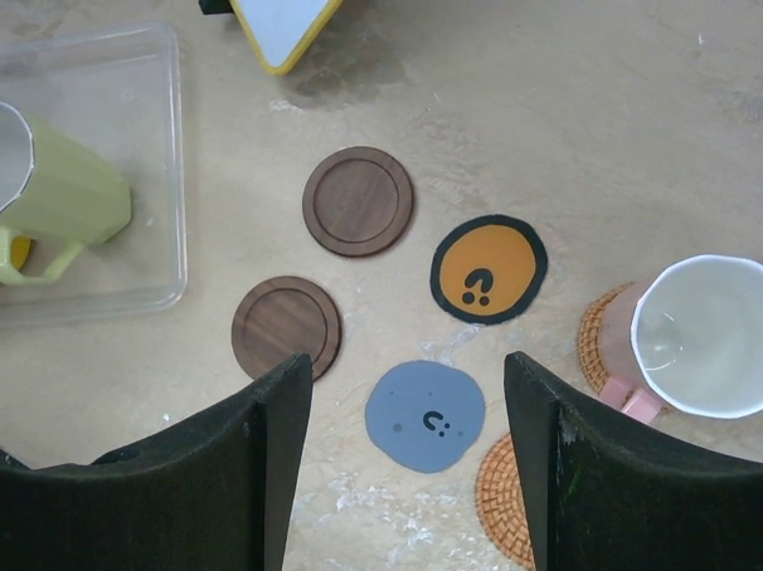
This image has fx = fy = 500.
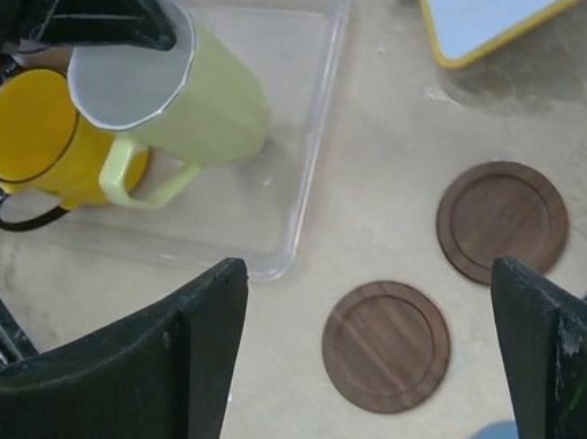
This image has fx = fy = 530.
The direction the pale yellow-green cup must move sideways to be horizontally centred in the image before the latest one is right.
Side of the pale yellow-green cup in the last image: left.
